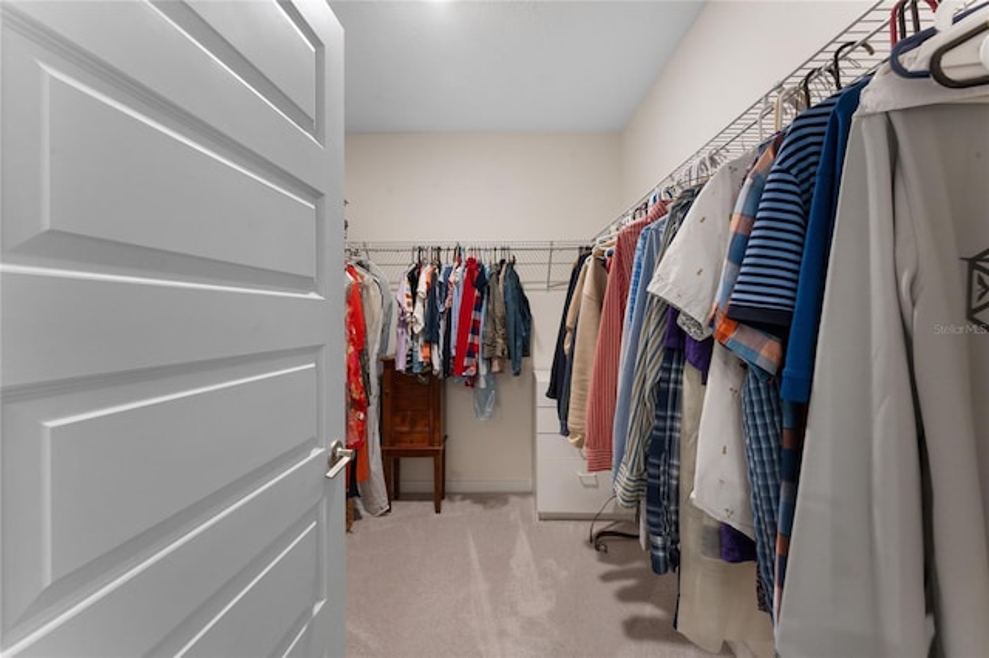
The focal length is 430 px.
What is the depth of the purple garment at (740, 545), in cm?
86.9
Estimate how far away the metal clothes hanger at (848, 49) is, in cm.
77.7
